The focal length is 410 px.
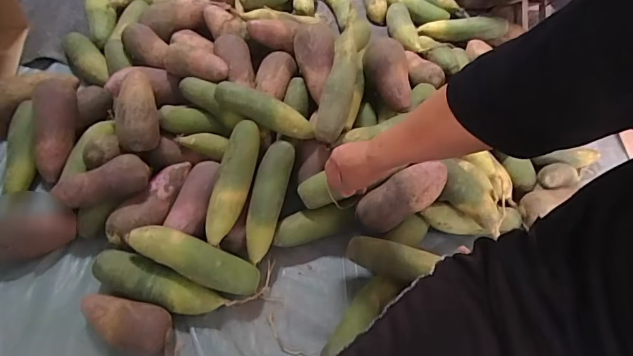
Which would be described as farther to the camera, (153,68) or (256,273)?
(153,68)

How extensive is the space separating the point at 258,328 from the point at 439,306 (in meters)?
0.391

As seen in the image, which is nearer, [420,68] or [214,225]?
[214,225]

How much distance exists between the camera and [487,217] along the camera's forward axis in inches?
26.79

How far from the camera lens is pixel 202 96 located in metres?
0.770

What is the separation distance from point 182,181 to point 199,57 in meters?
0.240

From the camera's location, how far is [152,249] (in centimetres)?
60.3

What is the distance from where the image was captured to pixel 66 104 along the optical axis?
731 mm

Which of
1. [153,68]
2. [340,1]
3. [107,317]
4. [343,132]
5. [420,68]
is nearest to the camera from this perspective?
[107,317]

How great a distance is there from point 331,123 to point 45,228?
1.593 feet

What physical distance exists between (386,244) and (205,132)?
372 millimetres

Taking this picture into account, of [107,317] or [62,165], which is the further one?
[62,165]

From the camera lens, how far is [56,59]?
92.2 cm

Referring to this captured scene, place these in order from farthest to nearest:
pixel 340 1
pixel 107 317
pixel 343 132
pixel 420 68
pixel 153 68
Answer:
pixel 340 1
pixel 420 68
pixel 153 68
pixel 343 132
pixel 107 317

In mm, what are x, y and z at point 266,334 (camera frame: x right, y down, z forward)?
(-78, 243, 641)

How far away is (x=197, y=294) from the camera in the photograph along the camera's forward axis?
24.66 inches

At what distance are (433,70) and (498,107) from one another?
27.05 inches

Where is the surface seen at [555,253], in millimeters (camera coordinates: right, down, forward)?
(188, 60, 325)

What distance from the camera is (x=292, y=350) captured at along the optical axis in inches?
24.81

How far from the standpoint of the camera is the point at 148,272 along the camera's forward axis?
2.005 feet

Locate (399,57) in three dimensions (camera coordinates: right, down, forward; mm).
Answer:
(145, -211, 722)

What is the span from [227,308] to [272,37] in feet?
1.686

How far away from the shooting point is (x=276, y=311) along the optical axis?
660 millimetres
